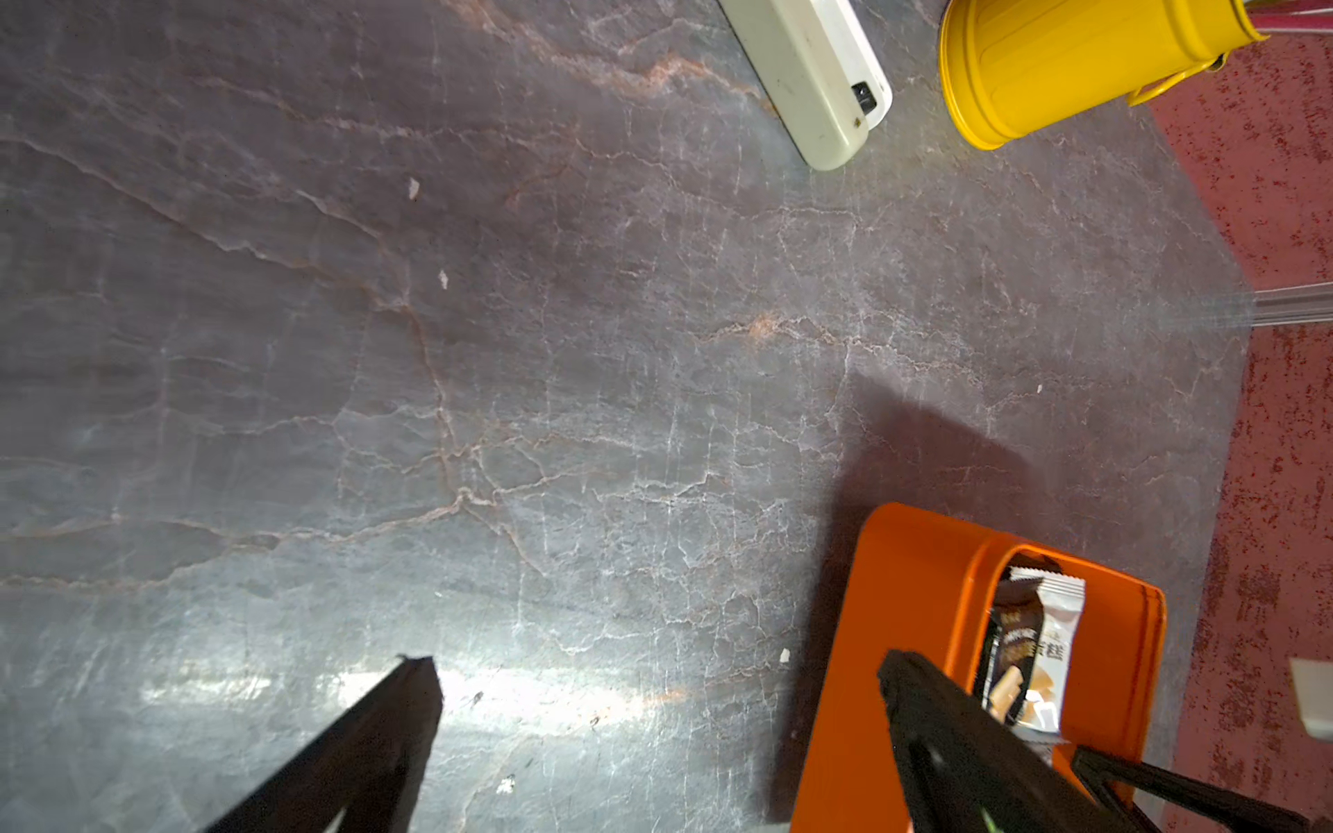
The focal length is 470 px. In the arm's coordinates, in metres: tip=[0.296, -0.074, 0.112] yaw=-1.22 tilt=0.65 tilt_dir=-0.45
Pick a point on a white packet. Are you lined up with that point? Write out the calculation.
White packet: at (1062, 591)
Spot straight below the gripper: (538, 540)
Error right in the picture ≈ 0.273 m
Error up in the picture ≈ -0.049 m
Picture right, in the arm's axes = (cos(yaw), sin(yaw)) = (cos(-1.22), sin(-1.22)) = (0.344, -0.939)
Picture up, in the arm's axes = (-sin(yaw), cos(yaw)) = (0.939, 0.344)
Move = error right × picture right + error up × picture up = 0.273 × (0.344, -0.939) + (-0.049) × (0.939, 0.344) = (0.048, -0.273) m
New position = tip + move = (0.296, -0.074) + (0.048, -0.273) = (0.344, -0.347) m
Length of the move = √(0.048² + (-0.273)²) = 0.277 m
Lined up (within 0.02 m)? 0.277 ≥ 0.02, so no
